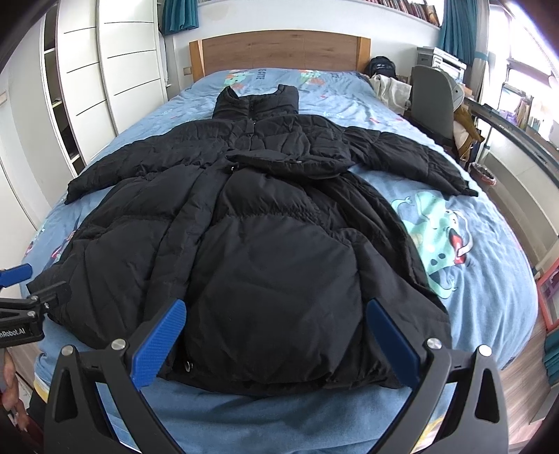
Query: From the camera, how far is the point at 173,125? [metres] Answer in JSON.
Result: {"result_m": 0.699}
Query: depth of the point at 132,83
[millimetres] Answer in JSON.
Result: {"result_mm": 1005}
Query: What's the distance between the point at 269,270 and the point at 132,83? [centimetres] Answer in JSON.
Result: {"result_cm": 176.2}
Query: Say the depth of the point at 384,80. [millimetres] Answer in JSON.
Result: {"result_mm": 1171}
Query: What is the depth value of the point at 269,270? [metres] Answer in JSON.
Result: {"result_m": 0.185}
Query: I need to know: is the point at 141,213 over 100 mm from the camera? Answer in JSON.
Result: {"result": true}
